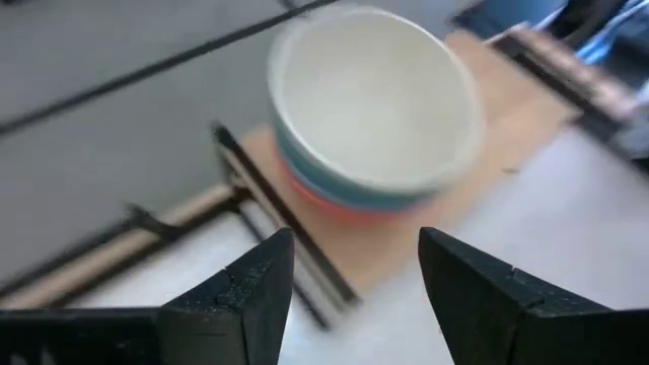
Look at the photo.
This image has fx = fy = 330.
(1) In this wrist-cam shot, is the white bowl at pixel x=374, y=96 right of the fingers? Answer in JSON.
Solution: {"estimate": true}
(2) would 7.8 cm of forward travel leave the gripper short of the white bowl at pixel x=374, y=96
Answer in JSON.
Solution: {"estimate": true}
